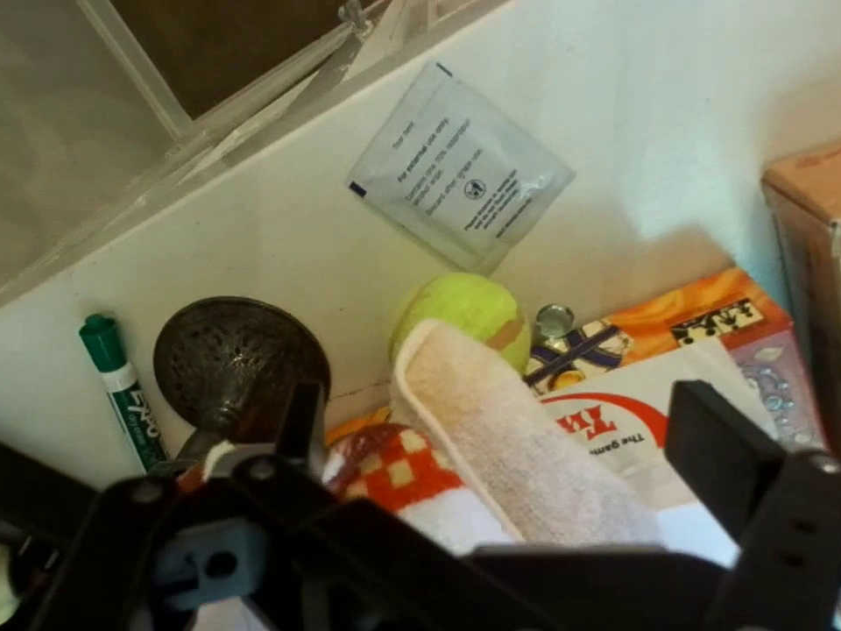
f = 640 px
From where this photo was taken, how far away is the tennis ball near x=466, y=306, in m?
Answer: Depth: 0.254 metres.
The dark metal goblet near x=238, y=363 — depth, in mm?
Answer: 317 millimetres or so.
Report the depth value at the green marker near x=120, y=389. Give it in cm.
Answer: I'd estimate 32.9 centimetres.
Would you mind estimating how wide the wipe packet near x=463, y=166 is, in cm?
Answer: I'd say 8.0 centimetres.
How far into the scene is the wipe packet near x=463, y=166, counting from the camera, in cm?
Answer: About 27.6 centimetres from the camera.
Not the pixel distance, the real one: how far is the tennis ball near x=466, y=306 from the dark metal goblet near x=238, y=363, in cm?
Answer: 12.5 centimetres
